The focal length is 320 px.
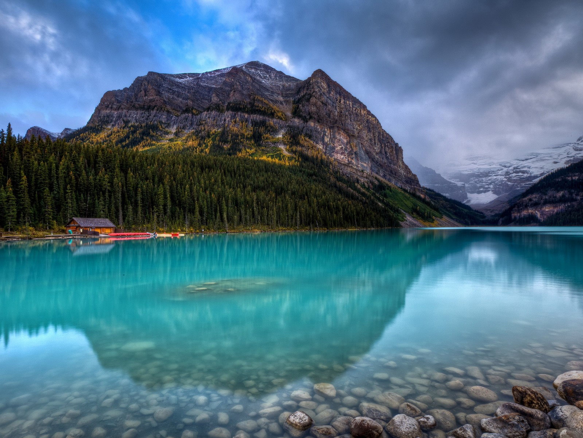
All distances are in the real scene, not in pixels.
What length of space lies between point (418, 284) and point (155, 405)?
21.9m

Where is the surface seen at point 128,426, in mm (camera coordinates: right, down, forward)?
(-3416, 4340, 6471)

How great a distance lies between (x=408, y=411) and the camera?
7.47 metres

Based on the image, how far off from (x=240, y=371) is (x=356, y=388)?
3.28m

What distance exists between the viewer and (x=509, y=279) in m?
28.3

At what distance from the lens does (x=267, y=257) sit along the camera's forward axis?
40526mm

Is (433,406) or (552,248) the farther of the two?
(552,248)

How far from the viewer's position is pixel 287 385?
8.63m

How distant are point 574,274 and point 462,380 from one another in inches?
1154

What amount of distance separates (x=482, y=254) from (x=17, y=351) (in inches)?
2107

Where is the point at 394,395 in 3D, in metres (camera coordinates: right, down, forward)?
(2.52, 4.40, 8.21)

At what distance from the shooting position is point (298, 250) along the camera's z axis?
49956 mm

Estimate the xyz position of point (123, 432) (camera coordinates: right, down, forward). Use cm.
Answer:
(-342, 432, 626)

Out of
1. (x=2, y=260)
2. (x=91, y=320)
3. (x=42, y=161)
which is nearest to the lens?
(x=91, y=320)

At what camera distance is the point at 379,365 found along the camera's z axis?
33.5ft

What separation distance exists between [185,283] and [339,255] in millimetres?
24841

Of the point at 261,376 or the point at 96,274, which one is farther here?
the point at 96,274

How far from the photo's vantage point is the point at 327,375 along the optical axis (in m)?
9.33

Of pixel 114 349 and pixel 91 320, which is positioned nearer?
pixel 114 349

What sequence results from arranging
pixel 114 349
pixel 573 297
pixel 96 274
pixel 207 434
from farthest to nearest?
pixel 96 274
pixel 573 297
pixel 114 349
pixel 207 434

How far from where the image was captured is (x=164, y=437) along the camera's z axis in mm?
6152

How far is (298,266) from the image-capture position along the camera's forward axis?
33475 millimetres

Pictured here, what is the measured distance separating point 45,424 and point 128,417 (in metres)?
1.67
